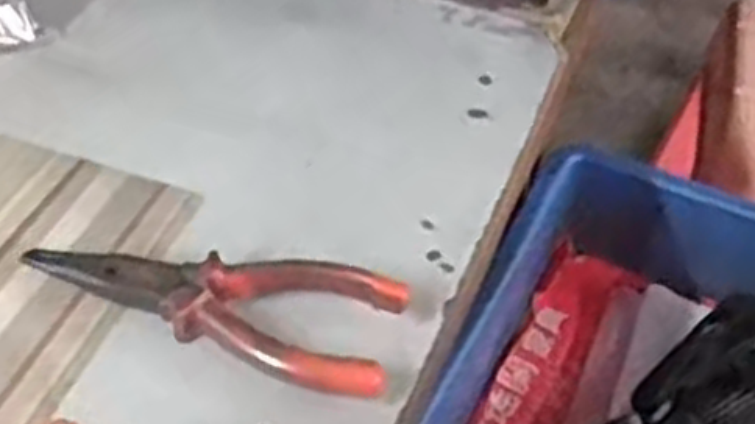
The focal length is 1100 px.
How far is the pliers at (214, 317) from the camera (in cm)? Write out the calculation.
Edge pixels: (21, 259), (409, 300)
Actual size parallel to the image plane ≈ 14.9 cm
Apparent size = √((409 − 21)² + (300 − 259)²) = 390 px
Distance = focal length × actual size ÷ apparent size = 1100 × 14.9 ÷ 390 = 42.0 cm
